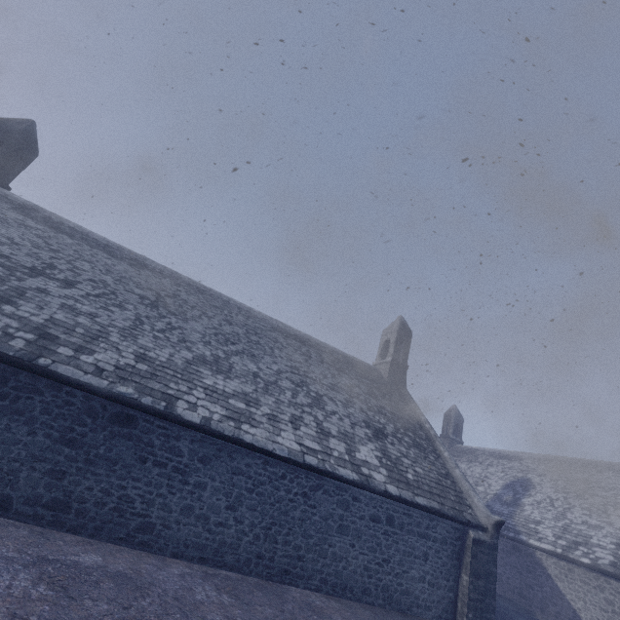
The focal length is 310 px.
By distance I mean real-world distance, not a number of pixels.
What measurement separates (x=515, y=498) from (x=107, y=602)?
24.4 meters

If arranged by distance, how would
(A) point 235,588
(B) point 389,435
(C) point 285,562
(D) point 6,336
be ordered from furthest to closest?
(B) point 389,435 → (C) point 285,562 → (D) point 6,336 → (A) point 235,588

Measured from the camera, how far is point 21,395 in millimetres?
7080

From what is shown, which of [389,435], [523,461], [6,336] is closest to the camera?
[6,336]

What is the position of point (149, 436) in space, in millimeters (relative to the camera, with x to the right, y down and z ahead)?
(-4036, 3200, 7842)

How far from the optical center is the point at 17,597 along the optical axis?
439 cm

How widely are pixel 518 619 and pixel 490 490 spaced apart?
33.7 ft

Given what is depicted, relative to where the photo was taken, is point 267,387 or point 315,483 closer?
point 315,483

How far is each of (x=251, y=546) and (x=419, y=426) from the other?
9797mm

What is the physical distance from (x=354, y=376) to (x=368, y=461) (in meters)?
5.62

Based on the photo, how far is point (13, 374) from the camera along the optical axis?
712 centimetres

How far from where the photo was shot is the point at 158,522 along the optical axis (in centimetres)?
742

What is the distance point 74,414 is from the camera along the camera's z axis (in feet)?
24.1

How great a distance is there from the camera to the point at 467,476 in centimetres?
2532

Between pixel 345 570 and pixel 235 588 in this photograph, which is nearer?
pixel 235 588

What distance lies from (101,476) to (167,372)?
2.88 m

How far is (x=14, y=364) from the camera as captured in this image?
7.05 meters

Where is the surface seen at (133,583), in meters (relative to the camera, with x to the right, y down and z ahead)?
(-3.26, 5.05, 5.73)

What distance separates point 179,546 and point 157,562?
2.17 ft

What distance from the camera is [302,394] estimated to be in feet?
39.6

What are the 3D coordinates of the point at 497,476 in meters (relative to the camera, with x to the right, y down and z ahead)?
(14.31, 12.74, 23.74)

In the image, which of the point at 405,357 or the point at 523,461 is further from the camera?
the point at 523,461

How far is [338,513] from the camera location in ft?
30.1
